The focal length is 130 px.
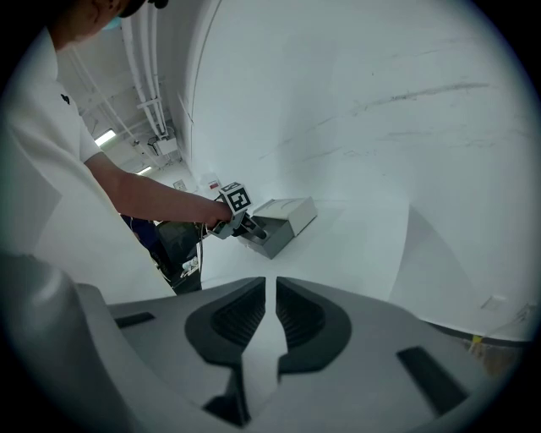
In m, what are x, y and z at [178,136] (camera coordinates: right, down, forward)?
(-2.365, -2.037, 2.547)

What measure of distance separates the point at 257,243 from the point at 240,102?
2.436 feet

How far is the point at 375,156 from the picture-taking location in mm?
291

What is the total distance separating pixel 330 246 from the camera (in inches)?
11.18

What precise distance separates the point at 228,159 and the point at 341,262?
1148 mm

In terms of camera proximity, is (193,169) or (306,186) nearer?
(306,186)

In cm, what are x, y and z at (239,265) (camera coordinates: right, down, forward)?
(-9.4, 14.6, 36.1)

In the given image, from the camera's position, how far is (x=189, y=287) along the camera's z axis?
79.5cm

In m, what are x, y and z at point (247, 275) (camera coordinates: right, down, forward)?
(-0.061, 0.151, 0.307)

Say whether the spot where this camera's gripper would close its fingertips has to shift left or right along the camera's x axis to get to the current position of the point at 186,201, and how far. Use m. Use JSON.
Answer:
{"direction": "left", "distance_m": 0.201}

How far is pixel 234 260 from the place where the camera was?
391 millimetres

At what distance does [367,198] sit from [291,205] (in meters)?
0.269

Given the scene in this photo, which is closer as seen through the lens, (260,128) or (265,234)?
(265,234)

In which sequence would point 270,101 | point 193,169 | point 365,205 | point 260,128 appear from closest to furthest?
point 365,205 → point 270,101 → point 260,128 → point 193,169

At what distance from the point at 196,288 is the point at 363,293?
3.233 feet

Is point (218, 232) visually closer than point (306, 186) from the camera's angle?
Yes

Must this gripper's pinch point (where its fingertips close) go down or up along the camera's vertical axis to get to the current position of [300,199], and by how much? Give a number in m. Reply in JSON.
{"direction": "up", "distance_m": 0.113}

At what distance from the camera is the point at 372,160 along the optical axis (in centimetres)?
30.4

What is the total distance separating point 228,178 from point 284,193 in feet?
2.795

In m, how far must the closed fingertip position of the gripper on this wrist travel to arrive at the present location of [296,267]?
0.187

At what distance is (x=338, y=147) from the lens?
14.42 inches

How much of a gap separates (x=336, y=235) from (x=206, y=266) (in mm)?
444

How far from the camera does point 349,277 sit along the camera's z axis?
0.196m

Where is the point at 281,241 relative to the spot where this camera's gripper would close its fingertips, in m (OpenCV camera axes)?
(0.033, 0.015, 0.233)

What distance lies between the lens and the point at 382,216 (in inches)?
11.19

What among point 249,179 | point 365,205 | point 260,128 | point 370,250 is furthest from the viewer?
point 249,179

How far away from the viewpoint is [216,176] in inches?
63.80
